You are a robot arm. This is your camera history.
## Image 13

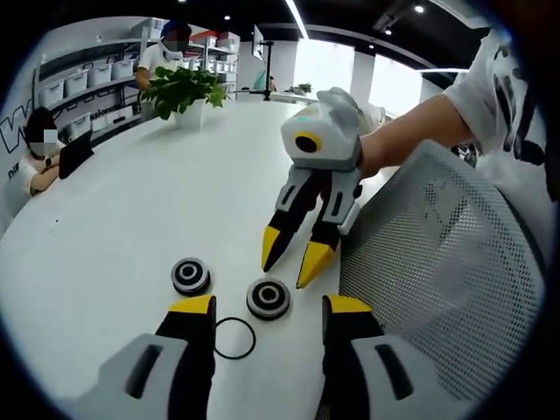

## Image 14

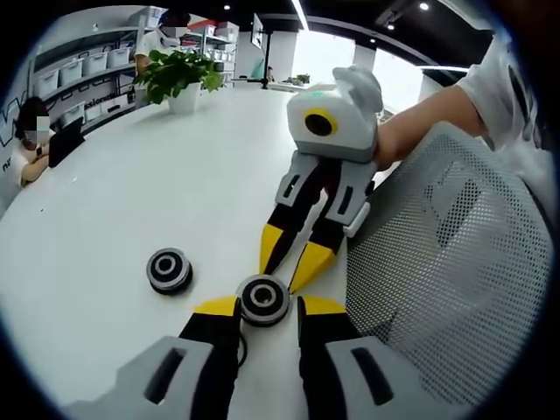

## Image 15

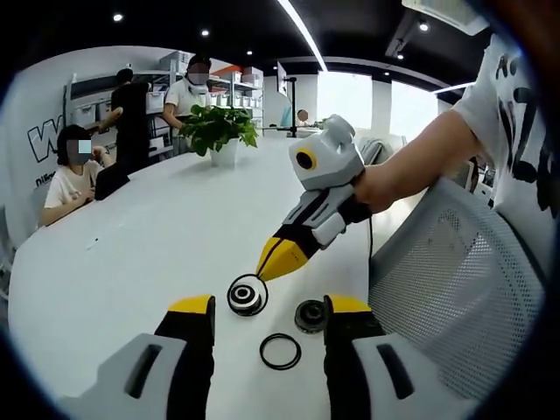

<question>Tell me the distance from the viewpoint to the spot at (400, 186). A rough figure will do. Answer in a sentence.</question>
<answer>It's roughly 21 cm from the lens.</answer>
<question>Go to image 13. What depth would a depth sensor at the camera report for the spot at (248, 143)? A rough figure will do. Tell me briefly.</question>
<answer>About 53 cm from the camera.</answer>
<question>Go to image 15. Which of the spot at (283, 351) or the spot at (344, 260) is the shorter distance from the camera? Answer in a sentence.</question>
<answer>The nearer one is the spot at (283, 351).</answer>
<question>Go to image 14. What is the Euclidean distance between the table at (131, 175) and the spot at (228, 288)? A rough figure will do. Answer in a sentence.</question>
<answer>That's roughly 29 cm.</answer>
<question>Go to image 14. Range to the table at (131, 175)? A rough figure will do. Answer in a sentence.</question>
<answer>It's about 26 cm away.</answer>
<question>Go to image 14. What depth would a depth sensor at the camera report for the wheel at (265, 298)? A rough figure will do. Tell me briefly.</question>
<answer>Estimated at 13 cm.</answer>
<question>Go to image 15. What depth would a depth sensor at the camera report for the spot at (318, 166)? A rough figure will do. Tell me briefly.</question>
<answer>20 cm or so.</answer>
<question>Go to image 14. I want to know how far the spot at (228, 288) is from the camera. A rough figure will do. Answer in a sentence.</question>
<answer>The depth is 15 cm.</answer>
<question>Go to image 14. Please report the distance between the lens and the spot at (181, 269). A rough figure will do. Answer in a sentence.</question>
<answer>It's 14 cm away.</answer>
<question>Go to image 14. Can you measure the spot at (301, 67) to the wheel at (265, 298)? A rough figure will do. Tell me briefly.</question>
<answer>564 cm</answer>
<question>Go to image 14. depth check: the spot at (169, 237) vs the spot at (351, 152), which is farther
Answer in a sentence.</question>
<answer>It would be the spot at (169, 237).</answer>
